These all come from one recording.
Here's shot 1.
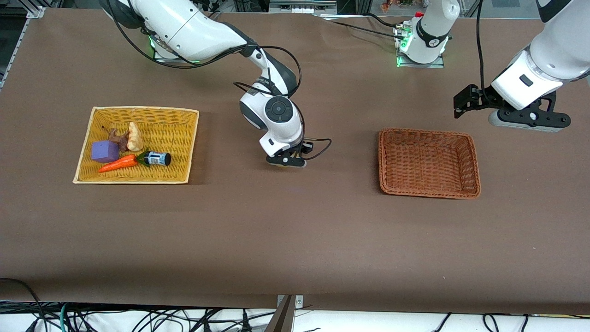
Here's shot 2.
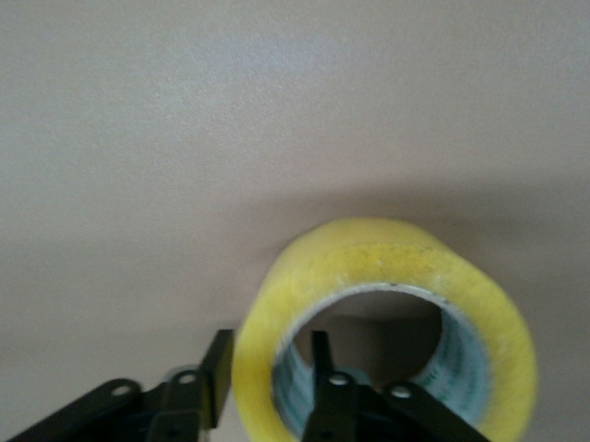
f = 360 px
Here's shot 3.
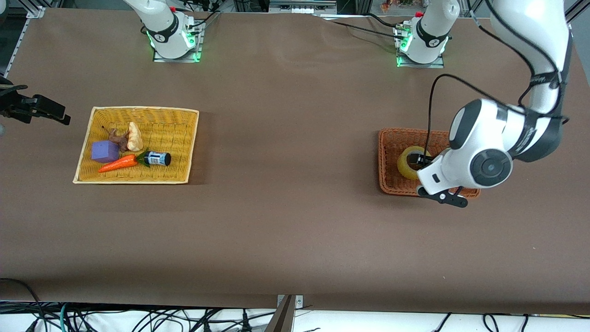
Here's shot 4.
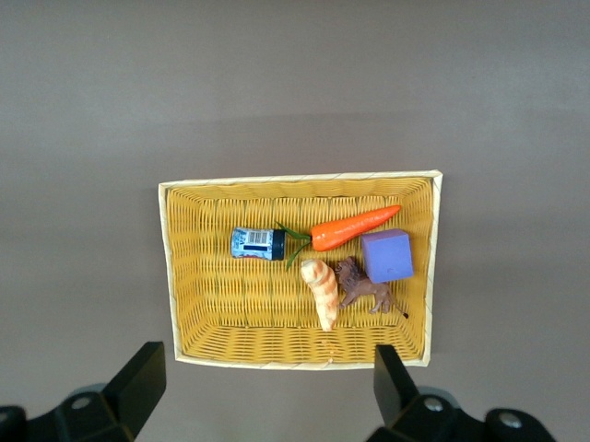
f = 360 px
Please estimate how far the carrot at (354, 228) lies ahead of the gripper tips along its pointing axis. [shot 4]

370 mm

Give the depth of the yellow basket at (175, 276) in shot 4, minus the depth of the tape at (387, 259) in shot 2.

410 mm

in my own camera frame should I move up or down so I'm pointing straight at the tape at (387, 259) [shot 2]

Up

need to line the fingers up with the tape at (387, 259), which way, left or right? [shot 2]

Right

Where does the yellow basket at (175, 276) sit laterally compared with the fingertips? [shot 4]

Left 167 mm

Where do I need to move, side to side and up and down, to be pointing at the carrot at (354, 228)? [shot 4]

Right 99 mm, then up 9 mm

